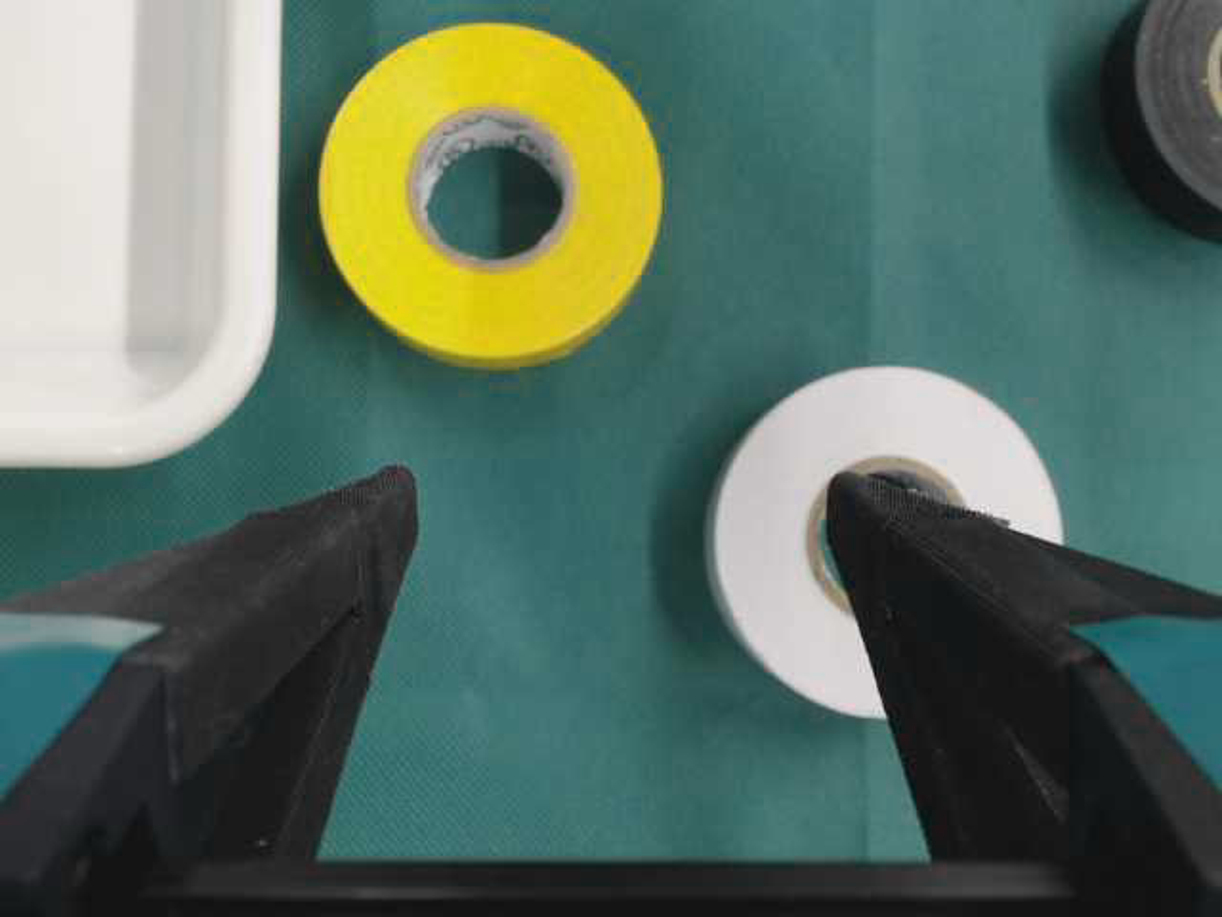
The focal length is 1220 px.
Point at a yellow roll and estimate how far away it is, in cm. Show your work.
Pixel: (380, 191)
Opposite edges: (368, 70), (614, 316)
Size in pixels = sqrt((614 - 368)**2 + (316 - 70)**2) = 348 px
Physical size ~ 7.5 cm
Distance from the camera = focal length * physical size / size in pixels = 1220 * 7.5 / 348 = 26.3 cm
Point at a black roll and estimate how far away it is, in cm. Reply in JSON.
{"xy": [1163, 117], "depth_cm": 27.0}
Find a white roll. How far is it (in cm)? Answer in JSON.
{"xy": [915, 413], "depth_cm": 26.3}
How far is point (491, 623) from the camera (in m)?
0.27
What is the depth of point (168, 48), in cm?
27.9
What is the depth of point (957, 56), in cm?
28.9
